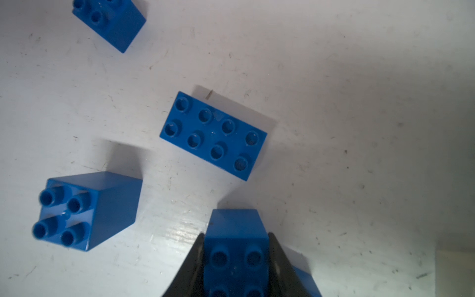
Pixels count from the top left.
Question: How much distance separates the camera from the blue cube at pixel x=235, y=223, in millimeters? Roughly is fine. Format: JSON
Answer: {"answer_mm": 94}

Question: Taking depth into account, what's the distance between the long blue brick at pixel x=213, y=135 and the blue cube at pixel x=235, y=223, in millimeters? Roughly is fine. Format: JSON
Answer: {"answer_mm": 51}

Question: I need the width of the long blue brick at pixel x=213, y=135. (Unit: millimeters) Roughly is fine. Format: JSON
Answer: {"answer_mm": 31}

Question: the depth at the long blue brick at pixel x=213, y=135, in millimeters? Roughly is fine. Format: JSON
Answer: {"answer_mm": 106}

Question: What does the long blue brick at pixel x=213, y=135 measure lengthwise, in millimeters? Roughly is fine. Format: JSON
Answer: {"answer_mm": 63}

